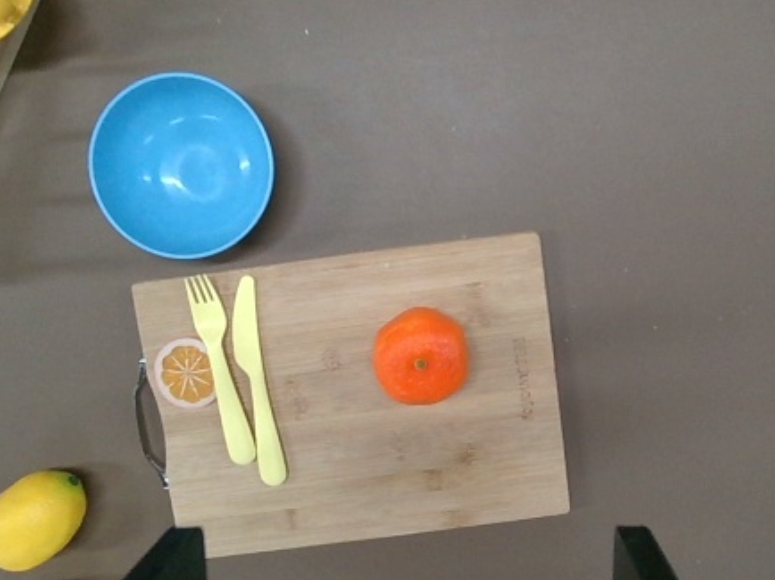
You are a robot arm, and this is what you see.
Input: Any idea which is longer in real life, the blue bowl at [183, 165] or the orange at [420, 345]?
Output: the blue bowl
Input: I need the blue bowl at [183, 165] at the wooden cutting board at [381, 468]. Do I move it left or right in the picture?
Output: right
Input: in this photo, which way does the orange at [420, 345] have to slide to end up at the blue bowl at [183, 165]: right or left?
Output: left
